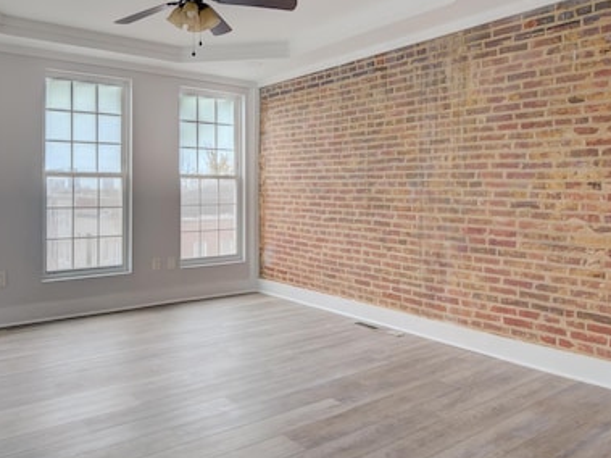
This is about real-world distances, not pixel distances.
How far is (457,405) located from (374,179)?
2.23 metres

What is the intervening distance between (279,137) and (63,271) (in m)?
2.67

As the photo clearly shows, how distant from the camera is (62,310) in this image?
4.86 meters

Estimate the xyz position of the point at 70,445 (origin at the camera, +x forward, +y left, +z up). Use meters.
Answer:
(2.49, 1.13, -1.03)

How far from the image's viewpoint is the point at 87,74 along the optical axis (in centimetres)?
488

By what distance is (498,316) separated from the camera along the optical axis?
13.0ft

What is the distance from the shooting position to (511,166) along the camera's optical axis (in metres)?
3.77

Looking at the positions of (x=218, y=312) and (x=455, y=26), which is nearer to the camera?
(x=455, y=26)

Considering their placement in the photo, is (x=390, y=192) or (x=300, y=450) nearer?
(x=300, y=450)

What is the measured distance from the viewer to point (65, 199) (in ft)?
16.0

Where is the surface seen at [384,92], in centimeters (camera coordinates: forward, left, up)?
(464, -69, 122)

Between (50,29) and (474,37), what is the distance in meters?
3.50

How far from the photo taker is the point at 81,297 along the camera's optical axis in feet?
16.3

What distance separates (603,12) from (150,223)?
4.26 metres

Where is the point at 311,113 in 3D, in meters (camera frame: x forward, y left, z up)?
(5.43, -0.06, 1.21)

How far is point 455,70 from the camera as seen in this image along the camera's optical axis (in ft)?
13.3

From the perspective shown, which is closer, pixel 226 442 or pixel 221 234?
pixel 226 442

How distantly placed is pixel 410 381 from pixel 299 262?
8.09 feet

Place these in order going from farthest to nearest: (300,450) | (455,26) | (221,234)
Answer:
(221,234)
(455,26)
(300,450)

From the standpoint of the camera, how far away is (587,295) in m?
3.46

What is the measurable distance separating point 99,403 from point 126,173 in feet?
9.27

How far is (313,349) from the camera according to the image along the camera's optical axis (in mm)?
4082

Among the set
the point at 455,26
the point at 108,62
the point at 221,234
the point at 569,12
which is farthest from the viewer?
the point at 221,234
